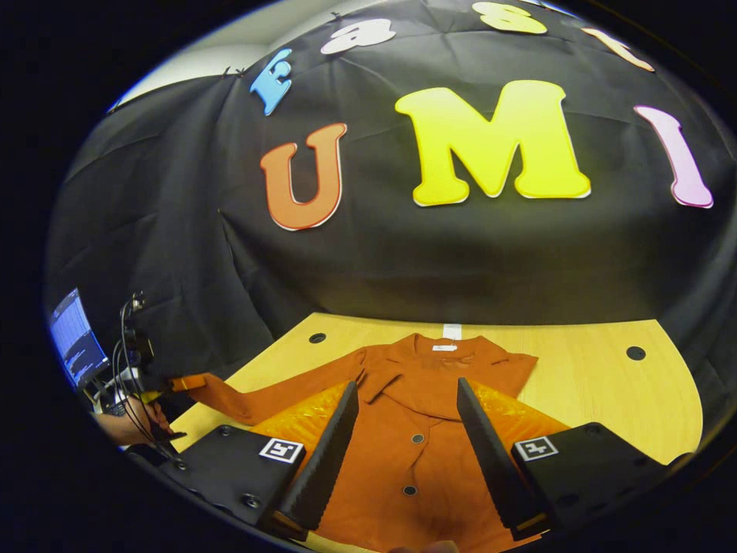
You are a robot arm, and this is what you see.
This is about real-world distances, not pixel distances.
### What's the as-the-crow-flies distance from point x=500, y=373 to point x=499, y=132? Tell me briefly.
53.3 centimetres or so.

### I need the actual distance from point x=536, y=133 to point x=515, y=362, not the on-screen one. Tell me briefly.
The distance is about 52.3 centimetres.

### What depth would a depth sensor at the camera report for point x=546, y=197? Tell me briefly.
The depth is 34.9 centimetres.

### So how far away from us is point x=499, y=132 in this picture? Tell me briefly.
Looks like 34.1 centimetres.

